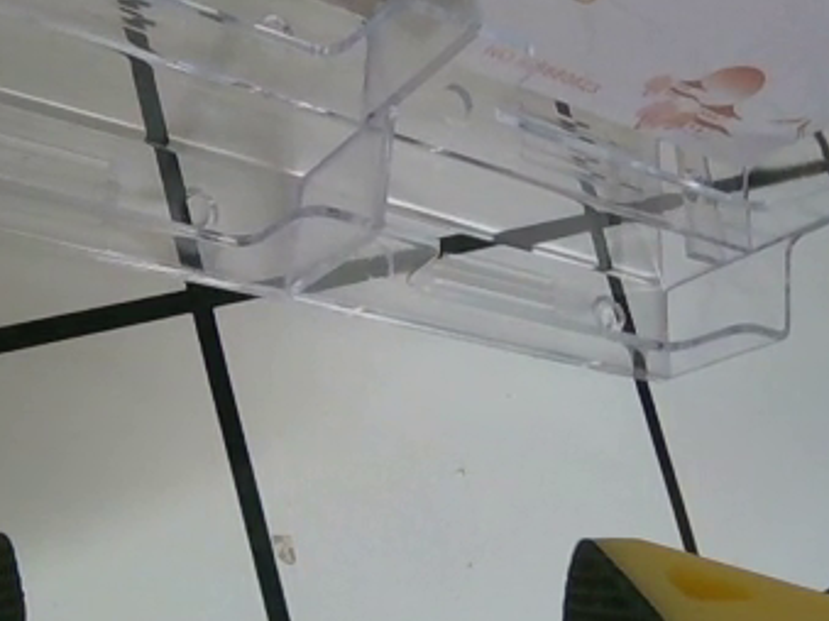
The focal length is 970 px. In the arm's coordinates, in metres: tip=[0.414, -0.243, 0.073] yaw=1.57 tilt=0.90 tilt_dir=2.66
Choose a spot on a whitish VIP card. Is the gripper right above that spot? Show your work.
Whitish VIP card: at (727, 8)
Going straight down, the gripper lands at: (79, 567)
Error right in the image ≈ 0.084 m
Error up in the image ≈ 0.088 m
Image right, in the arm's axes = (cos(yaw), sin(yaw)) = (cos(1.57), sin(1.57)) = (0.001, 1.000)
Image up, in the arm's axes = (-sin(yaw), cos(yaw)) = (-1.000, 0.001)
Move = error right * image right + error up * image up = 0.084 * (0.001, 1.000) + 0.088 * (-1.000, 0.001) = (-0.088, 0.084) m
New position = tip + move = (0.414, -0.243) + (-0.088, 0.084) = (0.326, -0.159) m
Length of the move = sqrt((-0.088)^2 + 0.084^2) = 0.122 m
Lined up (within 0.02 m)? 0.122 >= 0.02, so no
